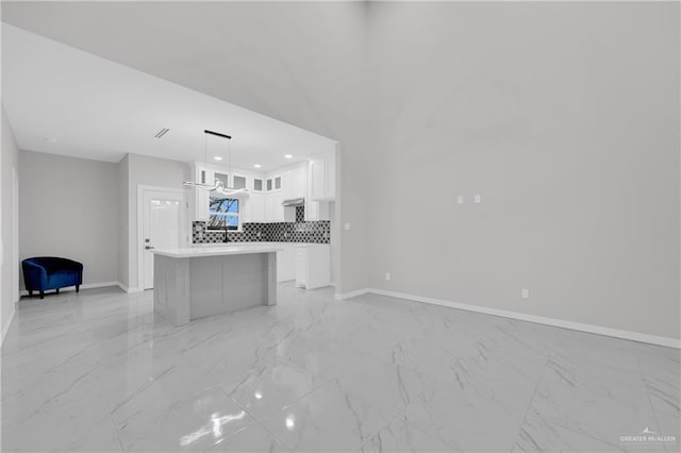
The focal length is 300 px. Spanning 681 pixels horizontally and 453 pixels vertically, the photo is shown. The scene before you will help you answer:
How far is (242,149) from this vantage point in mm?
5316

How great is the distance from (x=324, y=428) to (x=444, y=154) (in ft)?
12.9

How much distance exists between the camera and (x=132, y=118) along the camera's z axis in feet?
12.6

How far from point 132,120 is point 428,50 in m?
4.29

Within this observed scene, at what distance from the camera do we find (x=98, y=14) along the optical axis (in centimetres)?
255

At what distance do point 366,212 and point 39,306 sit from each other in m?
5.11

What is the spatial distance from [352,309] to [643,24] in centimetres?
450

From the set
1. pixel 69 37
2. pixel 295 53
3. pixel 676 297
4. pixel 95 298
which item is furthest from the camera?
pixel 95 298

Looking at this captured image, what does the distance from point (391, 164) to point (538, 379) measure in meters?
3.67

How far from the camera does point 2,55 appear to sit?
8.20ft

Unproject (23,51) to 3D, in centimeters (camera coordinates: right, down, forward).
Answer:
(-256, -142, 246)

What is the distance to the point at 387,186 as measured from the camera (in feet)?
17.0

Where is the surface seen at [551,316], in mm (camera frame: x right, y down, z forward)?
(2513, 1070, 3625)

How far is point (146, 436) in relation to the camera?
1.62 m

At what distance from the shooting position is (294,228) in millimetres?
7207

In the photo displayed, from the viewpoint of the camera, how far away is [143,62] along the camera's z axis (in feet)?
9.16

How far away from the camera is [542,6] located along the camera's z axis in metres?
3.65

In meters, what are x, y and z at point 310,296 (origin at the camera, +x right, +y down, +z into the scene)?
(-0.51, 1.17, 5.11)

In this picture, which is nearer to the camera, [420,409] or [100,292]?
[420,409]

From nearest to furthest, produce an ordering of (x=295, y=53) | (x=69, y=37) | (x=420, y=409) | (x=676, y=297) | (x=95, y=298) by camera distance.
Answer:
(x=420, y=409) < (x=69, y=37) < (x=676, y=297) < (x=295, y=53) < (x=95, y=298)

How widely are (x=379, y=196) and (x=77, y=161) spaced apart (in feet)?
18.8

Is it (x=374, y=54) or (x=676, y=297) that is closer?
(x=676, y=297)

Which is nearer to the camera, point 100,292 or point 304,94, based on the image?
point 304,94
